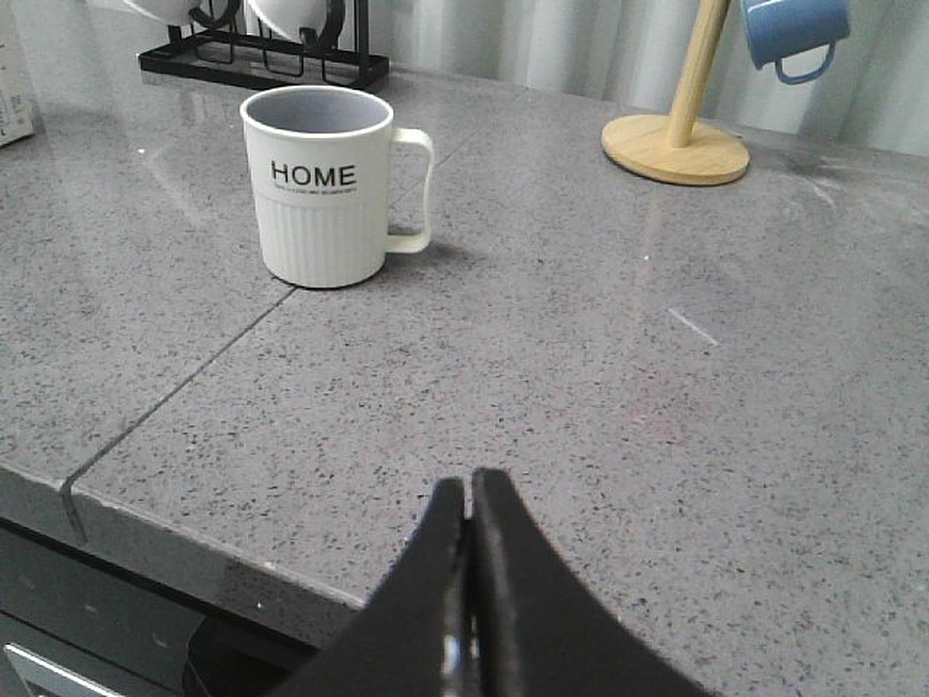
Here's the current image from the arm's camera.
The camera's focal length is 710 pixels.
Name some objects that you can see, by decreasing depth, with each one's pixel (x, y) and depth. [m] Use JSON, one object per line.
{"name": "black metal rack", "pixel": [212, 48], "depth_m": 0.795}
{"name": "wooden mug stand", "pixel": [675, 147], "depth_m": 0.621}
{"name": "white mug", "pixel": [318, 157], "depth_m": 0.369}

